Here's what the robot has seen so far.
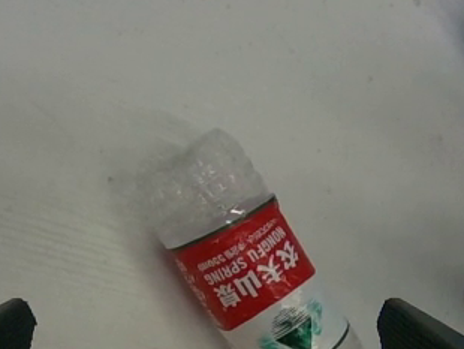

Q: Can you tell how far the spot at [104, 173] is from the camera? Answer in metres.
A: Maybe 0.321 m.
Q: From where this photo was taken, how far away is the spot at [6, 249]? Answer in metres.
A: Around 0.290 m.
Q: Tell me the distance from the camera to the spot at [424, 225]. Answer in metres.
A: Maybe 0.423 m.
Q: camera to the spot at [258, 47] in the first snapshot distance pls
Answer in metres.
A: About 0.382 m from the camera.
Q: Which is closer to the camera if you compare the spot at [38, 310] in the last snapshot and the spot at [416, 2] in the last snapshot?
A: The spot at [38, 310] in the last snapshot is closer to the camera.
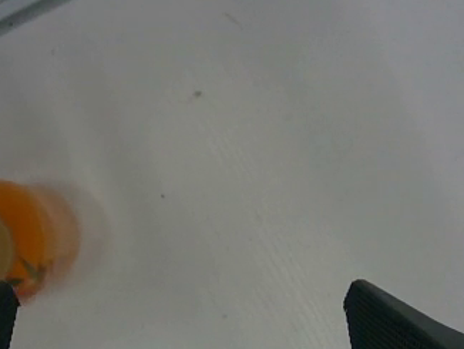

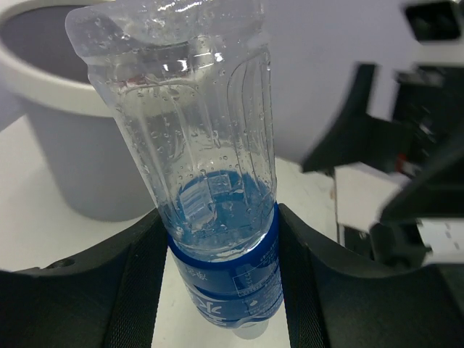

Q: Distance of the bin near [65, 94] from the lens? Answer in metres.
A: Roughly 0.273 m from the viewpoint.
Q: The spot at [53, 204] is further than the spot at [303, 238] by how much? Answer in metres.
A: 0.371 m farther.
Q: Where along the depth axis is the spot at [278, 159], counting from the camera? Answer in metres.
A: I'd say 0.716 m.
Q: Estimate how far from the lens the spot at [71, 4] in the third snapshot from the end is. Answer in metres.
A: Depth: 0.330 m.
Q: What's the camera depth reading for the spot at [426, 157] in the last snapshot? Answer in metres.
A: Its depth is about 0.247 m.
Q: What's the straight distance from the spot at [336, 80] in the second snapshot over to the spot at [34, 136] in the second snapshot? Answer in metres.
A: They're about 0.181 m apart.
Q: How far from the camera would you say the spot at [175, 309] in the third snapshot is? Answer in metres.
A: The spot at [175, 309] in the third snapshot sits about 0.417 m away.
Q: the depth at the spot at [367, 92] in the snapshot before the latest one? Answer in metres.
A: The spot at [367, 92] in the snapshot before the latest one sits about 0.343 m away.
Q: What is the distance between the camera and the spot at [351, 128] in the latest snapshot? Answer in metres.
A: That's 0.268 m.
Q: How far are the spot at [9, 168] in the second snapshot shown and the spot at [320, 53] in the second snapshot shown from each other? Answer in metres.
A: 0.196 m
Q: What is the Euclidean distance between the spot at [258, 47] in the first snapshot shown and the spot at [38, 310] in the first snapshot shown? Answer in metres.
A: About 0.210 m apart.
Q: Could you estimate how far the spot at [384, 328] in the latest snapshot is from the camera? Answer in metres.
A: 0.044 m or so.
